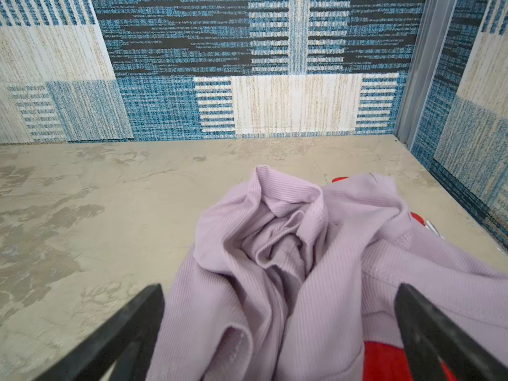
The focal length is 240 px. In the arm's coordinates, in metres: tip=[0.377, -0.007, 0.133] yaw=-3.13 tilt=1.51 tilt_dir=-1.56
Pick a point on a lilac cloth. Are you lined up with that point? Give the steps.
Lilac cloth: at (309, 250)
Going straight down, the gripper lands at: (276, 345)
Offset right in the image ≈ 0.022 m
Offset up in the image ≈ 0.048 m
Image right, in the arm's axes = (cos(yaw), sin(yaw)) = (cos(-3.13), sin(-3.13)) = (-1.000, -0.012)
Image up, in the arm's axes = (-sin(yaw), cos(yaw)) = (0.012, -1.000)
Move = offset right · image right + offset up · image up = 0.022 · (-1.000, -0.012) + 0.048 · (0.012, -1.000) = (-0.021, -0.048) m
Goal = tip + move = (0.377, -0.007) + (-0.021, -0.048) = (0.356, -0.055) m
Distance to move = √((-0.021)² + (-0.048)²) = 0.052 m
Lined up (within 0.02 m)? 0.052 ≥ 0.02, so no
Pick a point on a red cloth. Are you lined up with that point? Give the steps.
Red cloth: at (383, 360)
Going straight down, the gripper lands at: (276, 345)
Offset right in the image ≈ 0.056 m
Offset up in the image ≈ 0.002 m
Image right, in the arm's axes = (cos(yaw), sin(yaw)) = (cos(-3.13), sin(-3.13)) = (-1.000, -0.012)
Image up, in the arm's axes = (-sin(yaw), cos(yaw)) = (0.012, -1.000)
Move = offset right · image right + offset up · image up = 0.056 · (-1.000, -0.012) + 0.002 · (0.012, -1.000) = (-0.056, -0.003) m
Goal = tip + move = (0.377, -0.007) + (-0.056, -0.003) = (0.321, -0.010) m
Distance to move = √((-0.056)² + (-0.003)²) = 0.056 m
Lined up (within 0.02 m)? 0.056 ≥ 0.02, so no
